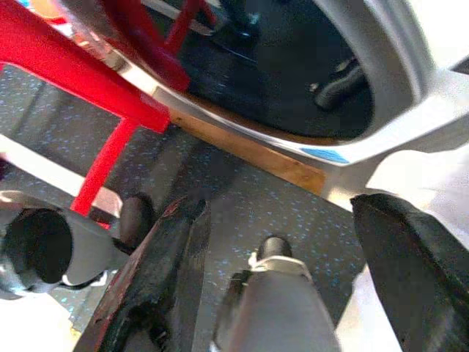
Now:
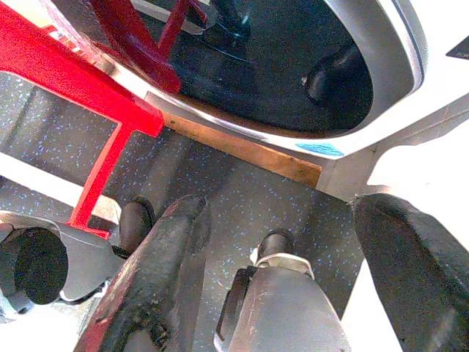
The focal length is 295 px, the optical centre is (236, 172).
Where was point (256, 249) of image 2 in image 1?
[254, 253]
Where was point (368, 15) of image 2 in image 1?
[369, 26]
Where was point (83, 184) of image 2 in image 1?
[86, 175]
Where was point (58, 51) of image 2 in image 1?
[64, 44]
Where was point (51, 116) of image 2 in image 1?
[60, 107]
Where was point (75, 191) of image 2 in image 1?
[78, 181]
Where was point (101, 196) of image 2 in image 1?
[103, 188]
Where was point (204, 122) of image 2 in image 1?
[211, 121]
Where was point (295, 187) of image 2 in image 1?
[298, 192]
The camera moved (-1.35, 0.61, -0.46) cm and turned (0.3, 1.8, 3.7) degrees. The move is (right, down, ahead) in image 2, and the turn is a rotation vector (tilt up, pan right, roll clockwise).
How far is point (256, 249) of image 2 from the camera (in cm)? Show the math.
Match in image 1: (254, 253)
Lens distortion: small
Without the rotation = (254, 253) rotated by (-0.3, -1.8, -3.7) degrees = (250, 253)
Parallax in x = 250 - 256 = -6 px, too small to triangulate
Depth by eye ≈ 61.5 cm
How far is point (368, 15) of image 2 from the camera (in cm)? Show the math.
Match in image 1: (369, 26)
Lens distortion: small
Without the rotation = (369, 26) rotated by (-0.3, -1.8, -3.7) degrees = (348, 22)
Parallax in x = 348 - 368 = -20 px
Pixels from centre = 348 - 236 = 112 px
Depth = (focal length * move right - pixels from centre * move ahead) / parallax = (295 * (-1.35) - 112 * (-0.46)) / (-20) = (-398.25 - (-51.52)) / (-20) = -346.73 / (-20) = 17.3 cm
